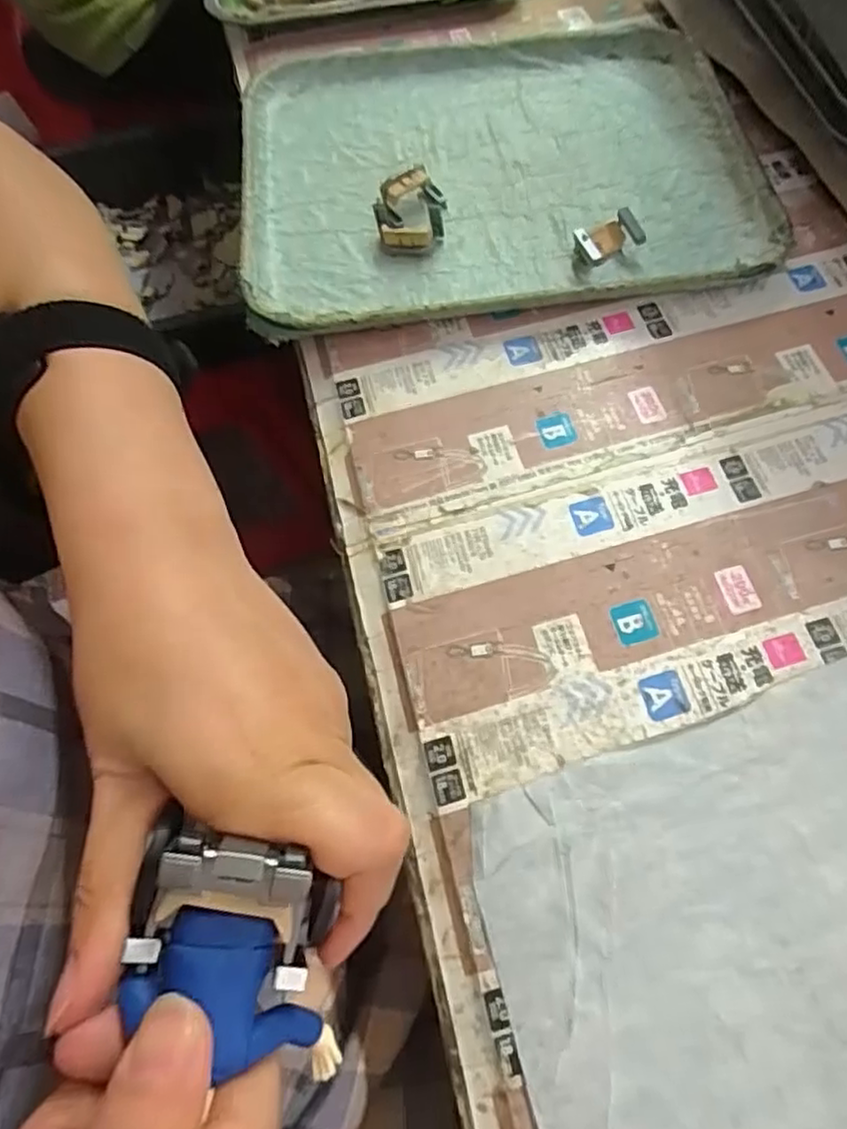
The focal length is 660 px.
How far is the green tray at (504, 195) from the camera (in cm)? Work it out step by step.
Endpoints: (240, 213), (753, 150)
Physical span ≈ 35.2 cm
Span in pixels = √((753 - 240)² + (213 - 150)²) = 517 px
Depth = focal length · physical span / span in pixels = 660 · 35.2 / 517 = 44.9 cm
